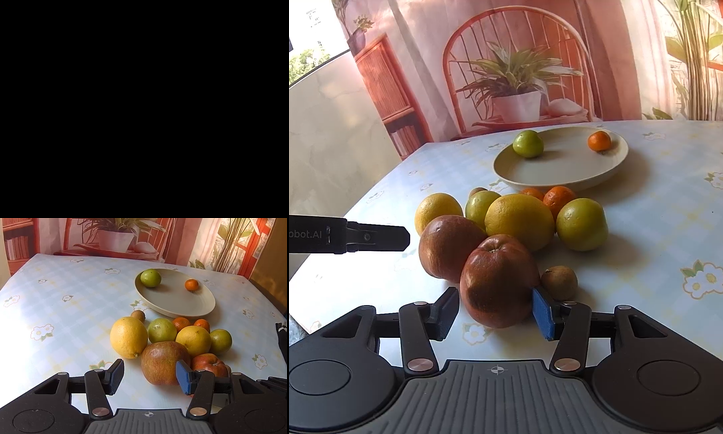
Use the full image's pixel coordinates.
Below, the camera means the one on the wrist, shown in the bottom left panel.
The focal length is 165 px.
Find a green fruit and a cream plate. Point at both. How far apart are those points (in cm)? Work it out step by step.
Green fruit: at (150, 277), depth: about 36.9 cm
Cream plate: at (181, 306), depth: about 36.6 cm
Difference in the image plane: about 9.7 cm
Depth difference = 36.9 - 36.6 = 0.3 cm
Straight-line distance = sqrt(difference in the image plane^2 + depth difference^2) = sqrt(9.7^2 + 0.3^2) = 9.7 cm
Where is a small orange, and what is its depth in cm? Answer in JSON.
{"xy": [191, 284], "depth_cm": 40.5}
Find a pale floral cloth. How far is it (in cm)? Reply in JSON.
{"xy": [53, 310], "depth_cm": 28.5}
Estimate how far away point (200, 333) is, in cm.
23.2
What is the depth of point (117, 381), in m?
0.109
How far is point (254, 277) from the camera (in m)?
0.752
